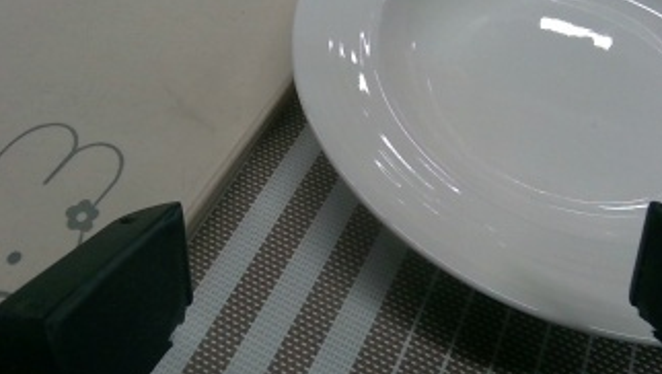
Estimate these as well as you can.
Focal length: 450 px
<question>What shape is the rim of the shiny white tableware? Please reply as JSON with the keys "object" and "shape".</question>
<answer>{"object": "white tableware", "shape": "round"}</answer>
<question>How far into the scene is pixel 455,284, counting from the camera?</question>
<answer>14.7 cm.</answer>
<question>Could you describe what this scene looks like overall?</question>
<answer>A glossy white dish rests on a woven mat with brown and pale stripes. To the left is a flat cream-coloured surface printed with a simple grey cartoon outline and a small flower. Dark gripper fingers poke in from the left and right edges.</answer>
